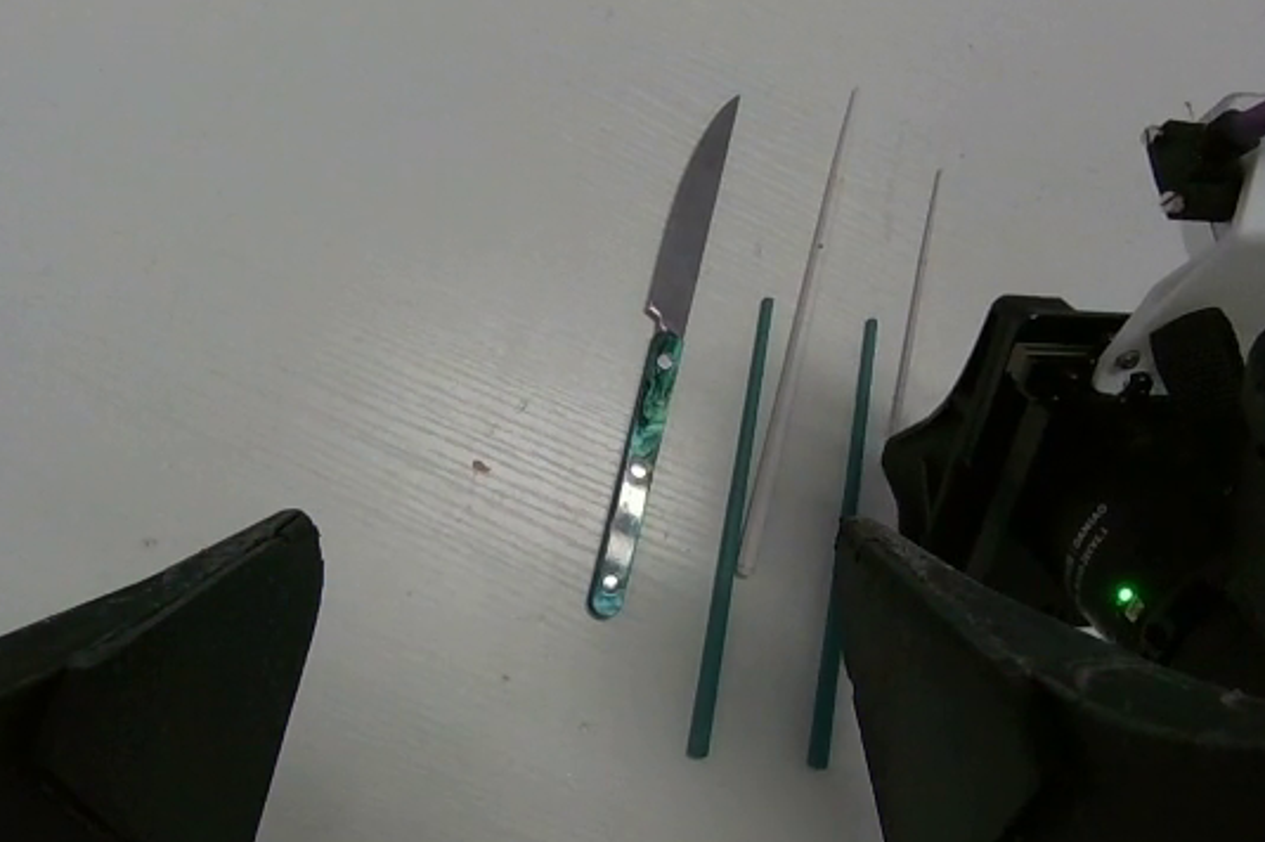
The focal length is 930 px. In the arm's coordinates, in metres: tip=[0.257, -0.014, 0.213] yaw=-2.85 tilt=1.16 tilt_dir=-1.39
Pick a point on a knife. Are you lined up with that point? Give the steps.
Knife: pixel (667, 303)
Spot straight below the gripper: (459, 616)
Error right in the picture: about 0.079 m
Error up in the picture: about 0.129 m
Picture right, in the arm's axes = (cos(yaw), sin(yaw)) = (cos(-2.85), sin(-2.85)) = (-0.958, -0.287)
Picture up, in the arm's axes = (-sin(yaw), cos(yaw)) = (0.287, -0.958)
Move = error right * picture right + error up * picture up = 0.079 * (-0.958, -0.287) + 0.129 * (0.287, -0.958) = (-0.039, -0.146) m
Target = tip + move = (0.257, -0.014) + (-0.039, -0.146) = (0.218, -0.160) m
Length of the move = sqrt((-0.039)^2 + (-0.146)^2) = 0.151 m
Lined up (within 0.02 m)? 0.151 >= 0.02, so no
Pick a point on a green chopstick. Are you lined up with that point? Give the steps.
Green chopstick: pixel (710, 665)
Spot straight below the gripper: (459, 616)
Error right in the picture: about 0.096 m
Error up in the picture: about -0.016 m
Picture right, in the arm's axes = (cos(yaw), sin(yaw)) = (cos(-2.85), sin(-2.85)) = (-0.958, -0.287)
Picture up, in the arm's axes = (-sin(yaw), cos(yaw)) = (0.287, -0.958)
Move = error right * picture right + error up * picture up = 0.096 * (-0.958, -0.287) + (-0.016) * (0.287, -0.958) = (-0.097, -0.012) m
Target = tip + move = (0.257, -0.014) + (-0.097, -0.012) = (0.160, -0.026) m
Length of the move = sqrt((-0.097)^2 + (-0.012)^2) = 0.098 m
Lined up (within 0.02 m)? 0.098 >= 0.02, so no
